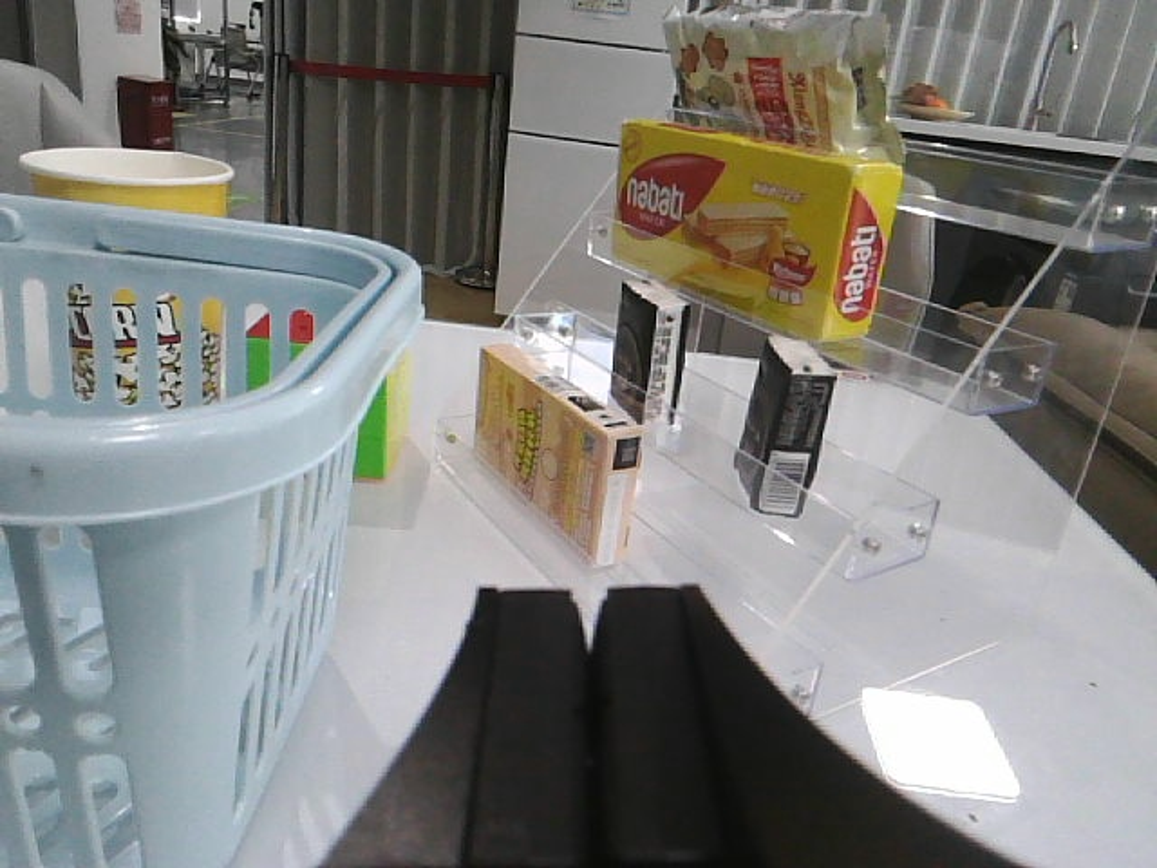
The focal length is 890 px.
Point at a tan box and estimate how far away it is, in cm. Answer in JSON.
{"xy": [568, 451], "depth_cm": 50.4}
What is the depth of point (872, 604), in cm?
50.9
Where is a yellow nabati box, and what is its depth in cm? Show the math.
Pixel: (778, 230)
Edges: (734, 308), (764, 141)
Span in the image = √((764 - 734)² + (308 - 141)²) = 170 px
True span ≈ 9.2 cm
Depth = focal length · true span / span in the image = 890 · 9.2 / 170 = 48.2 cm
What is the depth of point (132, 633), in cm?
22.3
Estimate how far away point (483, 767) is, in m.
0.08
